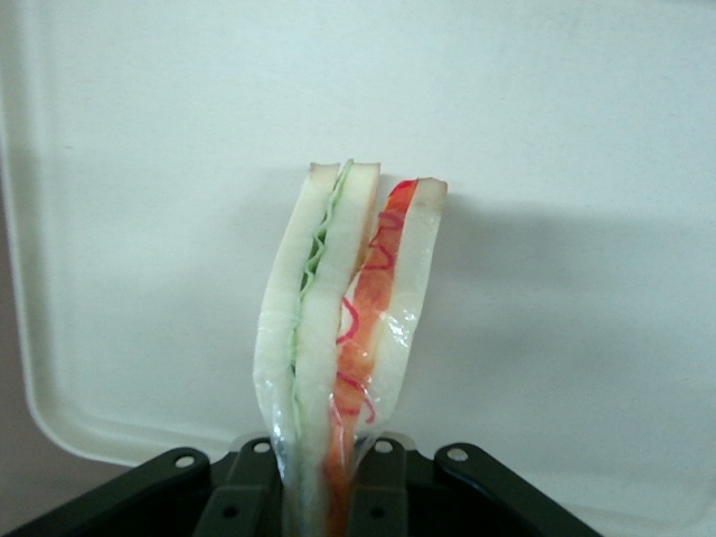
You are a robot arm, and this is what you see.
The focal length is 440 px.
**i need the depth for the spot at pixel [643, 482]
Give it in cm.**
22 cm

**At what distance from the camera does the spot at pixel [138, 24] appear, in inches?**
7 in

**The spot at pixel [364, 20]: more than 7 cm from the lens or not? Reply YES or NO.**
YES

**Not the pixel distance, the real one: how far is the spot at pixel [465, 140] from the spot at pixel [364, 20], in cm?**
6 cm

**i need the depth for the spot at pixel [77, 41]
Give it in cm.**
18 cm

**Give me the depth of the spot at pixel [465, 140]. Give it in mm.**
179 mm

